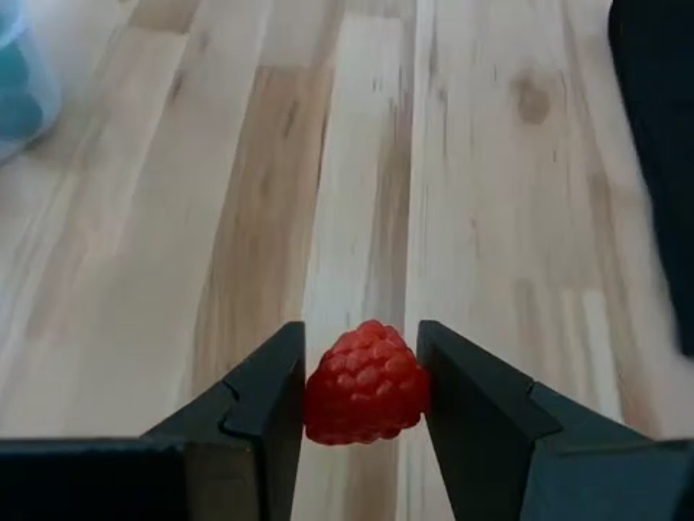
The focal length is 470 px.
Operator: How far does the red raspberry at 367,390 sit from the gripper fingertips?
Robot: 2 centimetres from the fingertips.
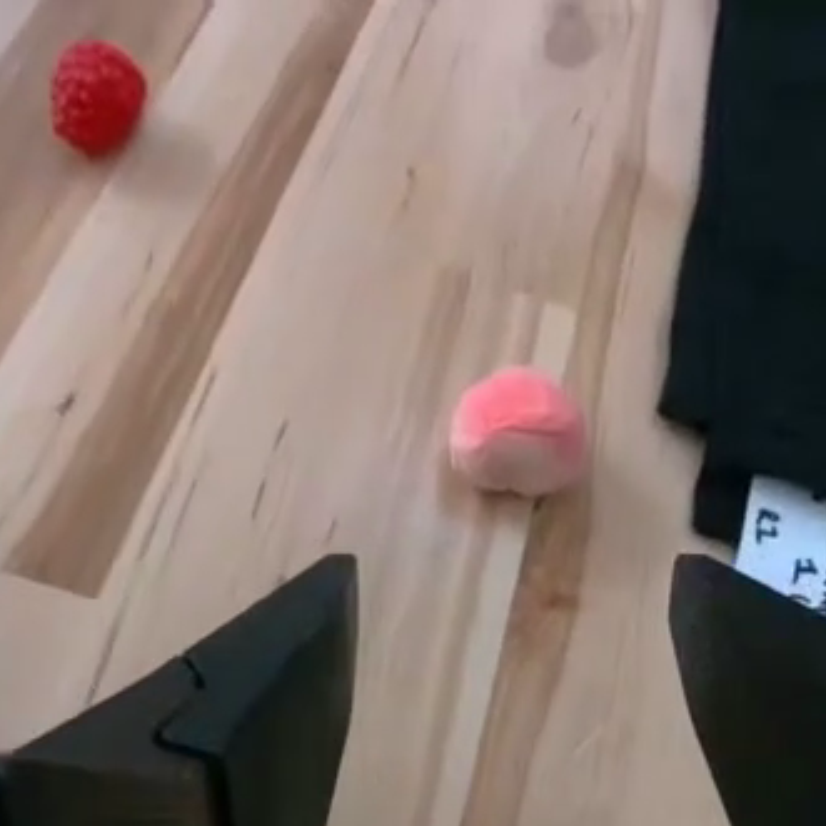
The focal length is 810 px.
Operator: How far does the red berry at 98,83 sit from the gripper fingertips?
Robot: 18 centimetres from the fingertips.
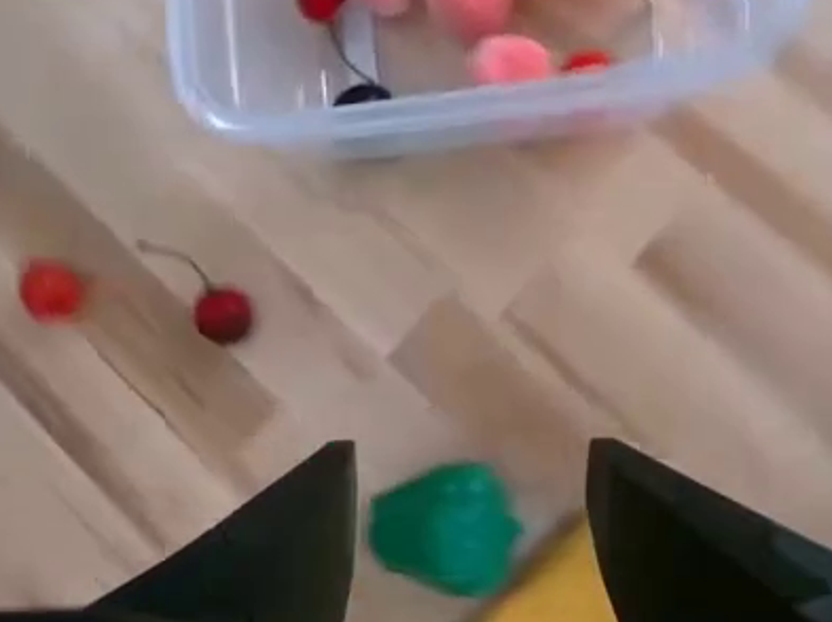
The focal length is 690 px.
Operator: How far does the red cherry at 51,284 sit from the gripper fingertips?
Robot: 25 centimetres from the fingertips.
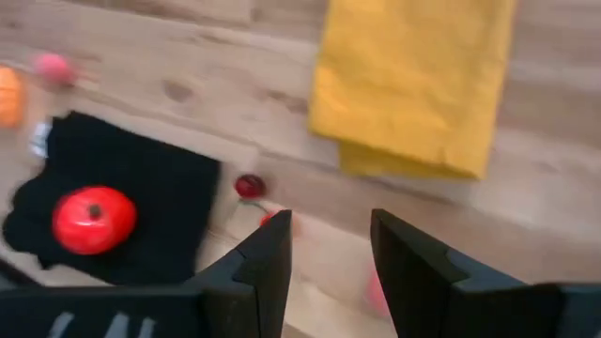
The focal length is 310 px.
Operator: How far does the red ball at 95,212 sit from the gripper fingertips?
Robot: 24 centimetres from the fingertips.
